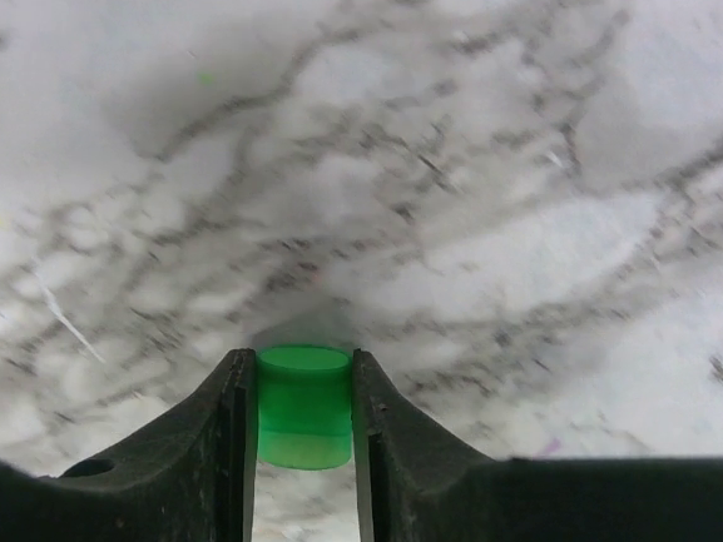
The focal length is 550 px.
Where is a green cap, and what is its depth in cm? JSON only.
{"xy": [302, 409], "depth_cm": 13.8}
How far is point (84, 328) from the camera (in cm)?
15.7
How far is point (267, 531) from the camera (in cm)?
17.8
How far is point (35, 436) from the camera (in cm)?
17.3
